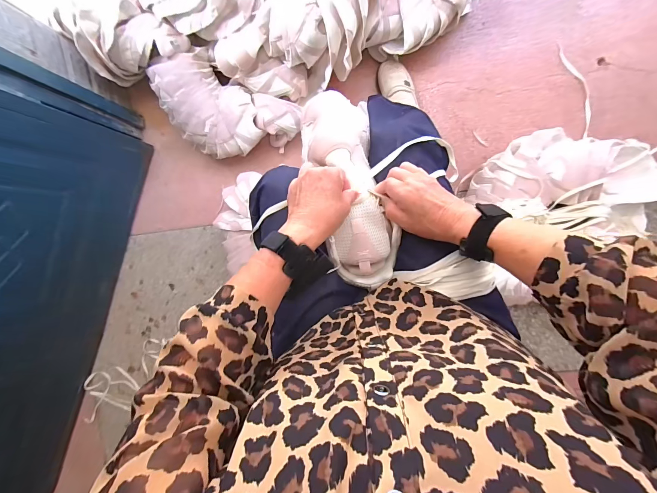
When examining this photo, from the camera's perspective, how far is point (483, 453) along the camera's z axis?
15.9 centimetres

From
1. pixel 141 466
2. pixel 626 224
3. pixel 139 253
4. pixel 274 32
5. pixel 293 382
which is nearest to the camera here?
pixel 141 466

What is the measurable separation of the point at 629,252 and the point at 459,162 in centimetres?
70.2

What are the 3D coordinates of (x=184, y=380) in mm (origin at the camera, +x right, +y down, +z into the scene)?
(-115, 107, 238)

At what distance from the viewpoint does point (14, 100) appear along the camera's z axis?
58.2 cm

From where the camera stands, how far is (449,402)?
19.1cm

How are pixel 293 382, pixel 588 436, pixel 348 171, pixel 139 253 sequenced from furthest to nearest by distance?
1. pixel 139 253
2. pixel 348 171
3. pixel 293 382
4. pixel 588 436

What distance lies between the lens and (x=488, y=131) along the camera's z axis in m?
0.812

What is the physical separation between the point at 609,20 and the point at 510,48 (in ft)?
0.779

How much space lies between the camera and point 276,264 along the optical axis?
29.2cm

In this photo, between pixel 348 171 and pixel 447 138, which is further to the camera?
pixel 447 138

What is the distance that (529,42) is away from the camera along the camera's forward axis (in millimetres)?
792

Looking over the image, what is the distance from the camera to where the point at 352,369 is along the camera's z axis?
0.835 feet

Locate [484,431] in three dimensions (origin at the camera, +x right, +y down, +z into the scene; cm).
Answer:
(8.8, 10.5, 16.9)

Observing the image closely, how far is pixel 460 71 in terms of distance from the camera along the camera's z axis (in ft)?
2.660

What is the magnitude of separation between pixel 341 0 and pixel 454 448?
29.50 inches

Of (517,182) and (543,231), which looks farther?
(517,182)

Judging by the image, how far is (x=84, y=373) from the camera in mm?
968

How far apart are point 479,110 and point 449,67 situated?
14.4 centimetres

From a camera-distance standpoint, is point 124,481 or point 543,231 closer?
point 124,481

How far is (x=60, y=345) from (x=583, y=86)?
1.618m

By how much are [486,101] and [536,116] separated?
13.8 cm

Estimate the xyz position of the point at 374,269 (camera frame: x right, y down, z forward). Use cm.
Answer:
(7.2, 3.6, 46.8)
